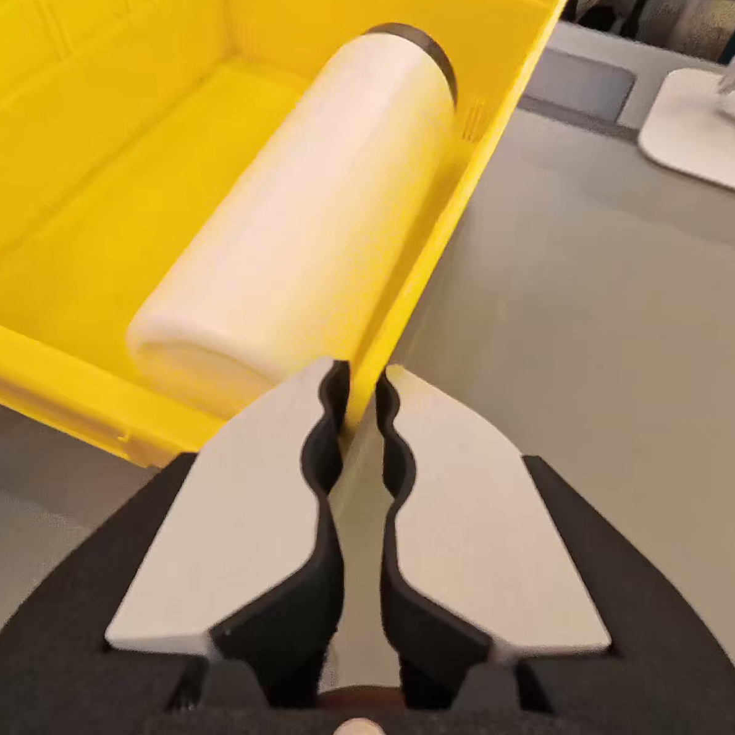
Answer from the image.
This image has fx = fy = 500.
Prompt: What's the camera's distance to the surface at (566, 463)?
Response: 22.3 centimetres

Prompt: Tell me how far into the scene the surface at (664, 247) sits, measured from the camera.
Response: 31.9 centimetres

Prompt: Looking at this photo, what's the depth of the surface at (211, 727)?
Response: 4.8 centimetres

